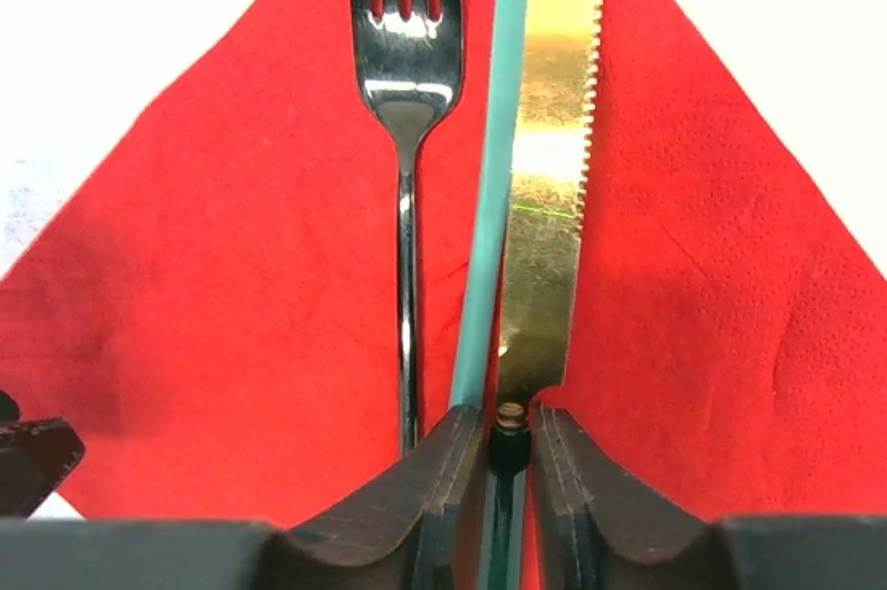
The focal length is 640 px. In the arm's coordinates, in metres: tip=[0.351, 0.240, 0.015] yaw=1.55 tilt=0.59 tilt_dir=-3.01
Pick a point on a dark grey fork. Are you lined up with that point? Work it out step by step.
Dark grey fork: at (407, 58)
Going straight down, the gripper lands at: (497, 411)
Gap right in the image ≈ -0.020 m
Gap up in the image ≈ 0.078 m
Image right, in the arm's axes = (cos(yaw), sin(yaw)) = (cos(1.55), sin(1.55)) = (0.021, 1.000)
Image up, in the arm's axes = (-sin(yaw), cos(yaw)) = (-1.000, 0.021)
Move = gap right · image right + gap up · image up = -0.020 · (0.021, 1.000) + 0.078 · (-1.000, 0.021) = (-0.078, -0.018) m
Target = tip + move = (0.351, 0.240) + (-0.078, -0.018) = (0.273, 0.222) m
Distance to move = √((-0.078)² + (-0.018)²) = 0.080 m
Lined up (within 0.02 m)? 0.080 ≥ 0.02, so no
